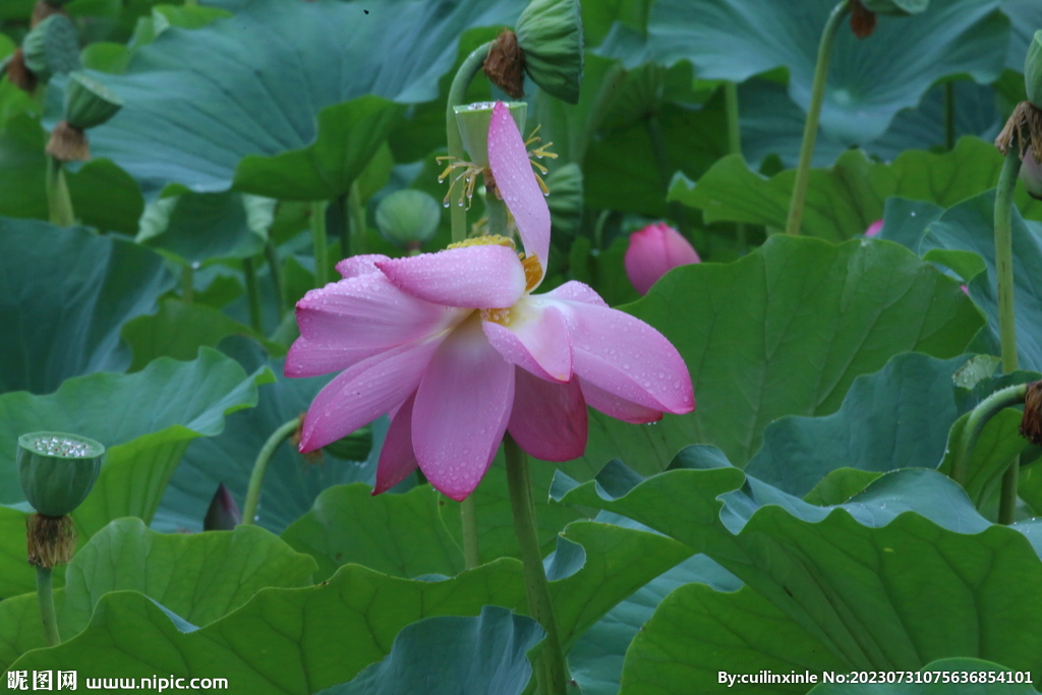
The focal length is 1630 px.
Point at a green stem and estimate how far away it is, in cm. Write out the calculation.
Location: (1007, 300)
Edges: (1007, 522), (1014, 137)
Span in pixels = √((1014 − 1007)² + (522 − 137)²) = 385 px
Physical span ≈ 28.0 cm
Distance = focal length × physical span ÷ span in pixels = 1630 × 28.0 ÷ 385 = 118.5 cm
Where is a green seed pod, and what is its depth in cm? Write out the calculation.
Location: (57, 470)
Edges: (30, 504), (85, 438)
Span in pixels = √((85 − 30)² + (504 − 438)²) = 86 px
Physical span ≈ 6.3 cm
Distance = focal length × physical span ÷ span in pixels = 1630 × 6.3 ÷ 86 = 119.4 cm
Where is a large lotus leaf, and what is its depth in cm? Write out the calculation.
Location: (783, 339)
Edges: (564, 467), (939, 273)
Span in pixels = √((939 − 564)² + (467 − 273)²) = 422 px
Physical span ≈ 38.3 cm
Distance = focal length × physical span ÷ span in pixels = 1630 × 38.3 ÷ 422 = 147.9 cm
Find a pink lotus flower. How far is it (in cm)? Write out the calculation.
Location: (476, 350)
Edges: (286, 362), (667, 341)
Span in pixels = √((667 − 286)² + (362 − 341)²) = 382 px
Physical span ≈ 22.7 cm
Distance = focal length × physical span ÷ span in pixels = 1630 × 22.7 ÷ 382 = 96.9 cm
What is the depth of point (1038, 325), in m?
1.362
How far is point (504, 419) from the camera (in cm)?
95.1
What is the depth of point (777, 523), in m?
1.044
